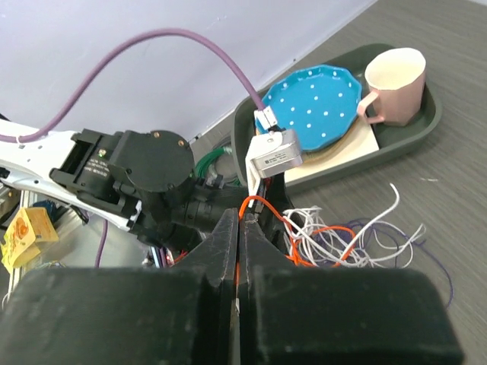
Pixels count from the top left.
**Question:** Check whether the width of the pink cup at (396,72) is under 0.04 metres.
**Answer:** nope

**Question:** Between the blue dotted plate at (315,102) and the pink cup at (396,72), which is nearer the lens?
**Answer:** the pink cup

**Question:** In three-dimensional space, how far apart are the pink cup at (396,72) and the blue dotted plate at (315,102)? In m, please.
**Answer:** 0.144 metres

